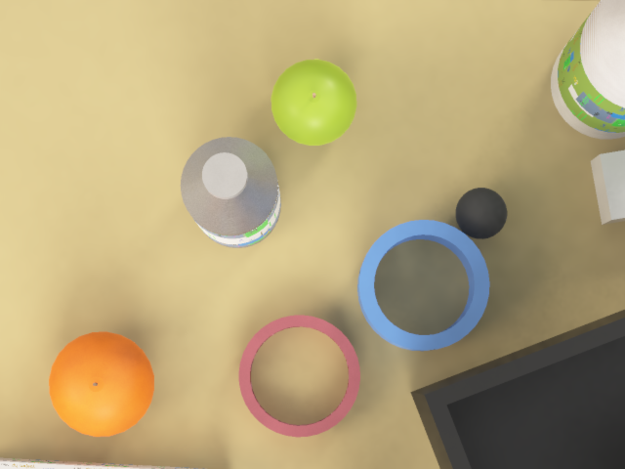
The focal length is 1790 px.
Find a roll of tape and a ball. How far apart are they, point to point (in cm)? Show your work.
Roll of tape: at (254, 402), depth ≈ 136.9 cm
Ball: at (480, 213), depth ≈ 136.5 cm
Difference across the image ≈ 22.5 cm
Depth difference = 136.9 − 136.5 = 0.4 cm
Distance = √(difference across the image² + depth difference²) = √(22.5² + 0.4²) = 22.5 cm
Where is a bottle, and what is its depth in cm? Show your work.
Pixel: (231, 191)
Opposite edges: (195, 219), (272, 164)
Span in pixels = √((272 − 195)² + (219 − 164)²) = 95 px
Physical span ≈ 6.6 cm
Distance from the camera = focal length × physical span ÷ span in pixels = 1790 × 6.6 ÷ 95 = 124.4 cm
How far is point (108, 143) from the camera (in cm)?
140.9
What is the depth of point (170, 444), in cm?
139.1
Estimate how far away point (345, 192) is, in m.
1.406
